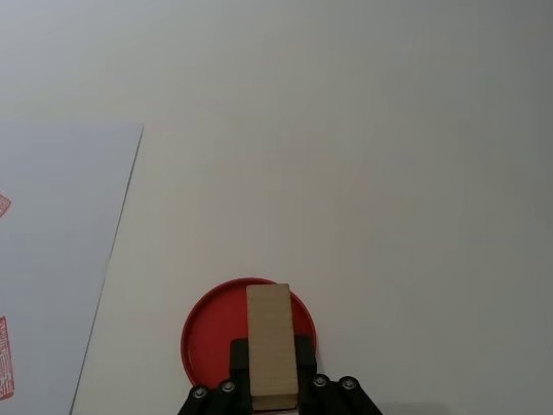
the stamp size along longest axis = 0.05 m
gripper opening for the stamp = 0.02 m
